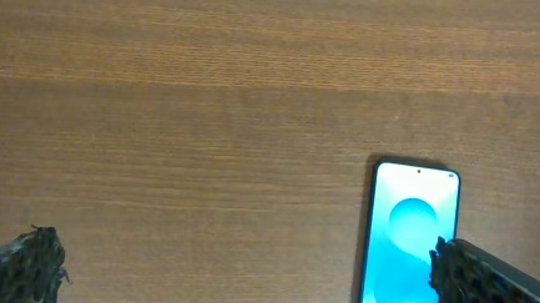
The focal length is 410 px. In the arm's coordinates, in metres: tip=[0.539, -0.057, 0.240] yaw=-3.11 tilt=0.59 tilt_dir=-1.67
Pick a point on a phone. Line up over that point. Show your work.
Phone: pixel (413, 208)
Where the gripper would land: (227, 192)
Offset right in the picture ≈ 0.158 m
Offset up in the picture ≈ -0.014 m
Picture right, in the arm's axes = (cos(yaw), sin(yaw)) = (cos(-3.11), sin(-3.11)) = (-1.000, -0.032)
Picture up, in the arm's axes = (-sin(yaw), cos(yaw)) = (0.032, -1.000)
Move = offset right × picture right + offset up × picture up = 0.158 × (-1.000, -0.032) + (-0.014) × (0.032, -1.000) = (-0.158, 0.009) m
New position = tip + move = (0.539, -0.057) + (-0.158, 0.009) = (0.381, -0.048) m
Distance to move = √((-0.158)² + 0.009²) = 0.158 m
Lined up before the move (within 0.02 m)? 0.158 ≥ 0.02, so no
